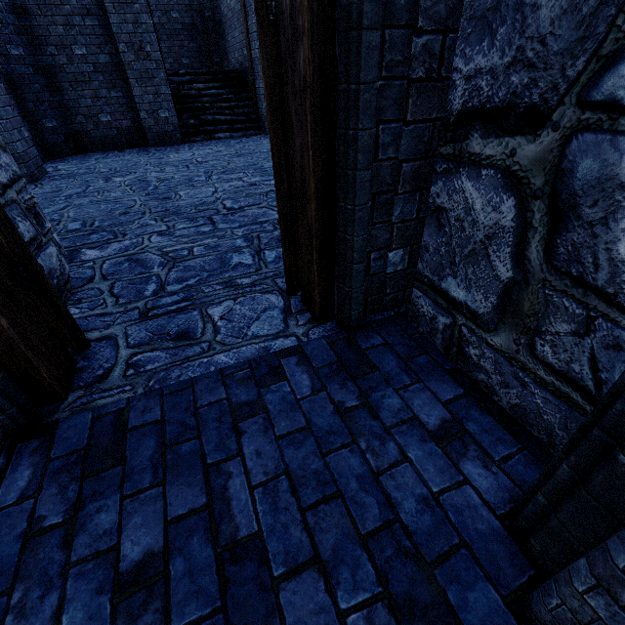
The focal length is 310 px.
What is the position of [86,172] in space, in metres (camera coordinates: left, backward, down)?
(5.17, -7.15, -3.21)

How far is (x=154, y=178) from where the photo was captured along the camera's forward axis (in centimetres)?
641

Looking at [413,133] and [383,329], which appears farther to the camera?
[383,329]

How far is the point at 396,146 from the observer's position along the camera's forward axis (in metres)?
1.78

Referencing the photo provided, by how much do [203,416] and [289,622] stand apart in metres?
1.01

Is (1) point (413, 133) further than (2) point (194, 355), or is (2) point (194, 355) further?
(2) point (194, 355)

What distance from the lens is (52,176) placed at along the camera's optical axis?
6.98 metres

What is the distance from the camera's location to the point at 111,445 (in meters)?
1.67

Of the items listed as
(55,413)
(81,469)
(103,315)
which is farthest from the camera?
(103,315)

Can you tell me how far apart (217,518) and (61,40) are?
11828mm

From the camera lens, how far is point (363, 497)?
4.63ft

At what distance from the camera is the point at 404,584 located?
1165mm

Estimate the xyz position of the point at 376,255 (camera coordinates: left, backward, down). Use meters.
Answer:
(-0.44, -2.15, -0.39)

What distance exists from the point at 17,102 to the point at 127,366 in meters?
9.83

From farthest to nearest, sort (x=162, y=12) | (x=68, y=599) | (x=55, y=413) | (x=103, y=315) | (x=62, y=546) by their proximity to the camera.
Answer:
1. (x=162, y=12)
2. (x=103, y=315)
3. (x=55, y=413)
4. (x=62, y=546)
5. (x=68, y=599)

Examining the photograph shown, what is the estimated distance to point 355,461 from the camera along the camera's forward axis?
154cm

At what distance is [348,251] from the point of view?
192 cm

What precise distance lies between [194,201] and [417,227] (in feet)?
13.4

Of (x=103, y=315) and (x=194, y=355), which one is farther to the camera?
(x=103, y=315)

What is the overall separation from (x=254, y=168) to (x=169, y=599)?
22.9 ft

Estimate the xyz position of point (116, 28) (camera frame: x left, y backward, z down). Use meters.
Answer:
(5.01, -8.00, -7.26)

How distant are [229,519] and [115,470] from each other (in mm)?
663

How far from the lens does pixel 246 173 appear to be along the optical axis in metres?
6.40
